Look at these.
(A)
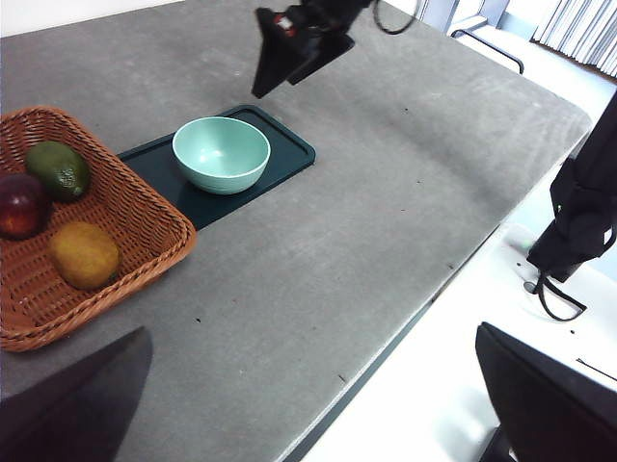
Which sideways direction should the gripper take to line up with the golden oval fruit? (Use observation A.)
Left
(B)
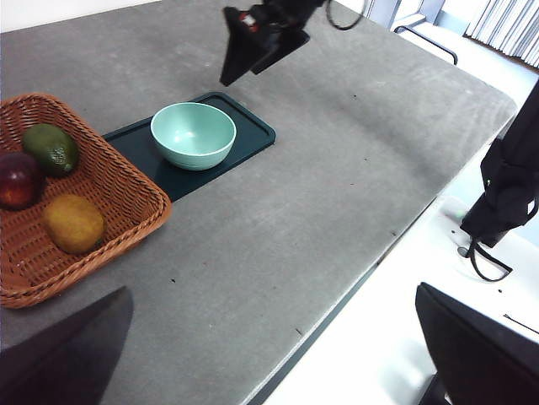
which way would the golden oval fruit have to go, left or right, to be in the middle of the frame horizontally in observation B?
Right
